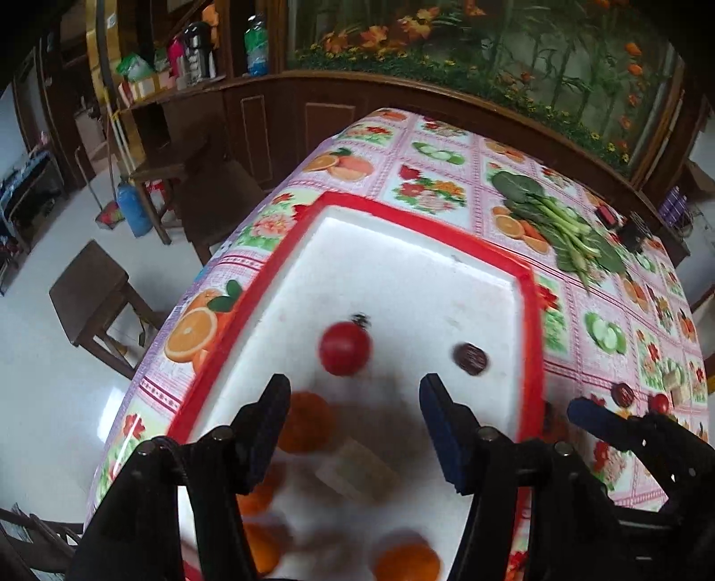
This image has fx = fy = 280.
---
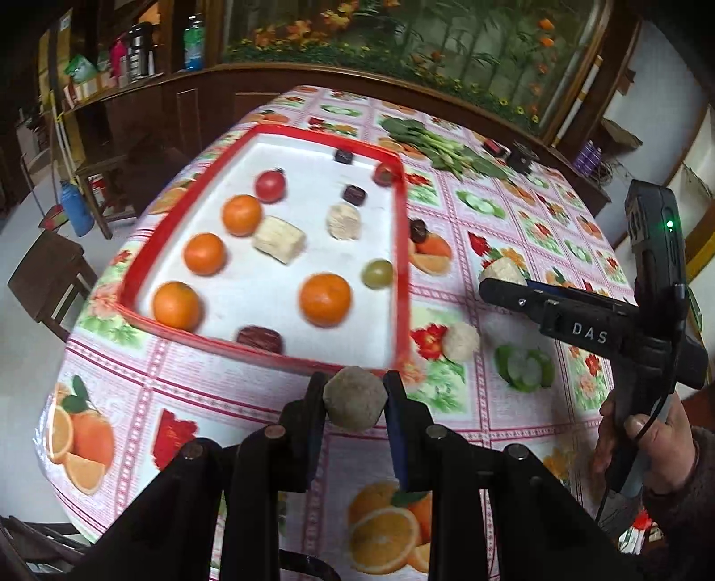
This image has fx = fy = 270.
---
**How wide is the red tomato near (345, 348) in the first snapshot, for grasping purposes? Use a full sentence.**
The estimated width of the red tomato near (345, 348) in the first snapshot is 0.031 meters.

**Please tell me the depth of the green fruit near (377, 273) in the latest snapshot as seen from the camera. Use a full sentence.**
The depth of the green fruit near (377, 273) in the latest snapshot is 0.210 meters.

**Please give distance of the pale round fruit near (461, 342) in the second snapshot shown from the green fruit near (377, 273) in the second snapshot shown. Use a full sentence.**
The real-world distance between the pale round fruit near (461, 342) in the second snapshot shown and the green fruit near (377, 273) in the second snapshot shown is approximately 0.083 meters.

